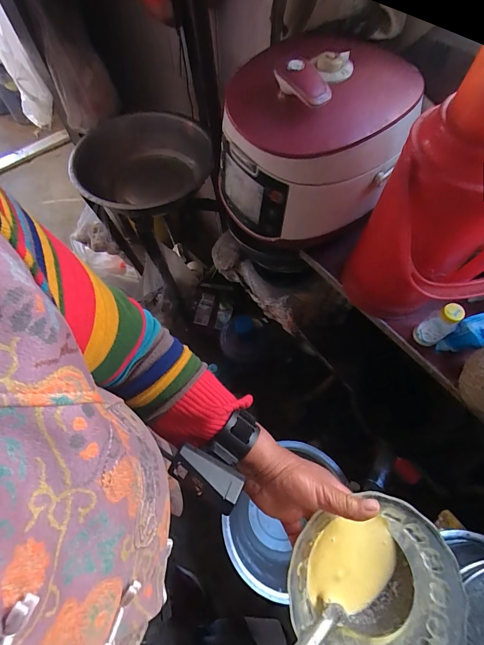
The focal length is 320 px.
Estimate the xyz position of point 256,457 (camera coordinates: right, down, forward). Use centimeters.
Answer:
(1.5, 13.6, 32.2)

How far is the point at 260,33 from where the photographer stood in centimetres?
65.3

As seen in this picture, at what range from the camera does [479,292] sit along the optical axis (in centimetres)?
41.2

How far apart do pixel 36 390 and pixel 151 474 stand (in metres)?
0.13

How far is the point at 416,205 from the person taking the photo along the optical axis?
1.199 feet

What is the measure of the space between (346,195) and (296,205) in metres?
0.08

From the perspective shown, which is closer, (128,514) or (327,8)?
(128,514)

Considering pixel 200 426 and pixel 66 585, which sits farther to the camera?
pixel 200 426

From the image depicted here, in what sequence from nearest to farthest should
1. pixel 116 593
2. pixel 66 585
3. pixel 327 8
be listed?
1. pixel 66 585
2. pixel 116 593
3. pixel 327 8

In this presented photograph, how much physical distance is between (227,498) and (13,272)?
24.6 cm

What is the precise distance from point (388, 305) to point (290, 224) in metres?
0.23

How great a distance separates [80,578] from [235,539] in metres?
0.63

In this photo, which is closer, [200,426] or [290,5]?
[200,426]

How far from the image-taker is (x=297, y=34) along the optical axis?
518 mm

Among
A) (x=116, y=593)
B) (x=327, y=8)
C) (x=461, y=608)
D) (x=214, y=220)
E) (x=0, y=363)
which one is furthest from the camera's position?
(x=214, y=220)

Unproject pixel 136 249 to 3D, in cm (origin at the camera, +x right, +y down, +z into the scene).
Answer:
(-49.8, -34.4, 150.8)

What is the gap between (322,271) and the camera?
64.2 cm

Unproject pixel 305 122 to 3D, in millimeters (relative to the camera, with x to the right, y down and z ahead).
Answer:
(88, -277, 444)

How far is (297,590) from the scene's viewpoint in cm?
30.3

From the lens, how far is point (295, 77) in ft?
1.43

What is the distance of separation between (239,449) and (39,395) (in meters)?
0.22

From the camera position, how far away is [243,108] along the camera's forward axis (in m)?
0.51

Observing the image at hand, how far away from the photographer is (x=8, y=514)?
14.1cm
